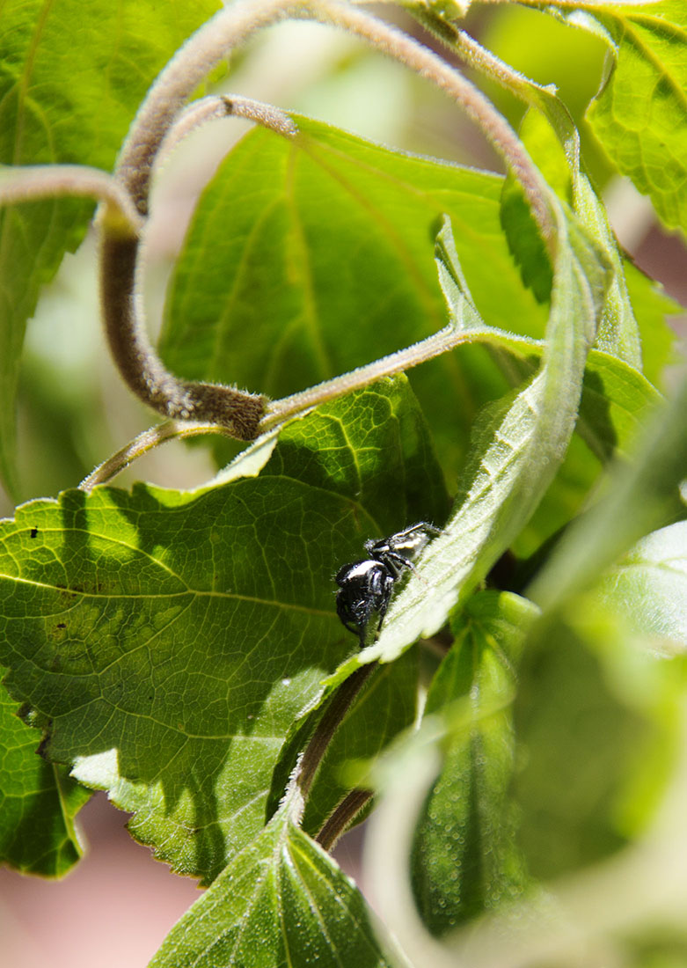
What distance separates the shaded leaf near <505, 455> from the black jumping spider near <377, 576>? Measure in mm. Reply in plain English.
Estimated: 14 mm.
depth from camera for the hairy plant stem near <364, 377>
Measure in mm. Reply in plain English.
It's roughly 85 mm from the lens.
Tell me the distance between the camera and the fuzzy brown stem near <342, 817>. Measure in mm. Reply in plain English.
It's roughly 84 mm from the lens.
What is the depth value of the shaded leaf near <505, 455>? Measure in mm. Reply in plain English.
79 mm.
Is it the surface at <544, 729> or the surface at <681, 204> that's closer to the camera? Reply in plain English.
The surface at <544, 729> is the nearer one.
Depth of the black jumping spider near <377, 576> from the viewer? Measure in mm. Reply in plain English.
Somewhere near 88 mm.
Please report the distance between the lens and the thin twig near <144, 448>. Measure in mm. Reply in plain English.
Roughly 88 mm.
